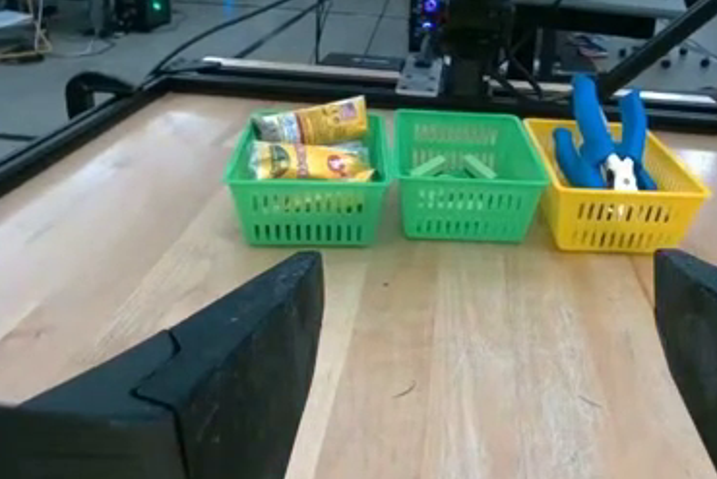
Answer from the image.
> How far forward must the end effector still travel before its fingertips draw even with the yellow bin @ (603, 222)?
In the gripper's forward direction, the gap from the tips to the yellow bin @ (603, 222) measures 31.6 centimeters.
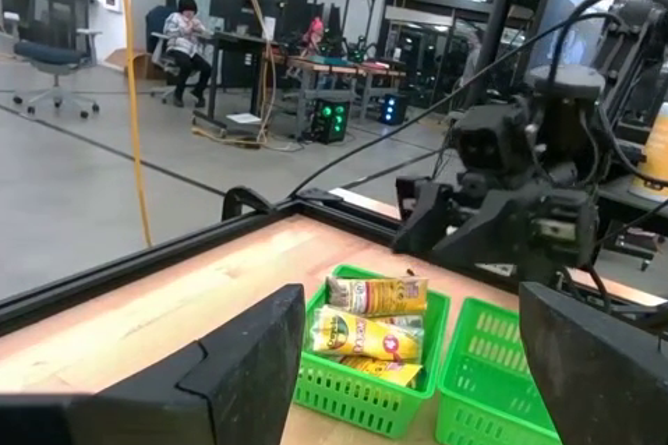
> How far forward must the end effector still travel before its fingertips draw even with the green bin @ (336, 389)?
In the gripper's forward direction, the gap from the tips to the green bin @ (336, 389) measures 16.6 centimeters.
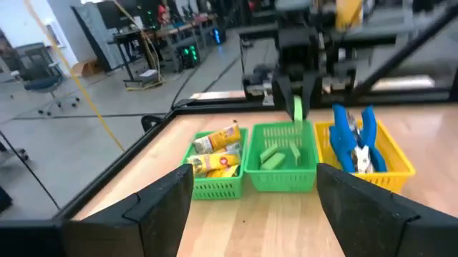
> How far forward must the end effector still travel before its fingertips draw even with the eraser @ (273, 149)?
In the gripper's forward direction, the gap from the tips to the eraser @ (273, 149) measures 32.1 centimeters.
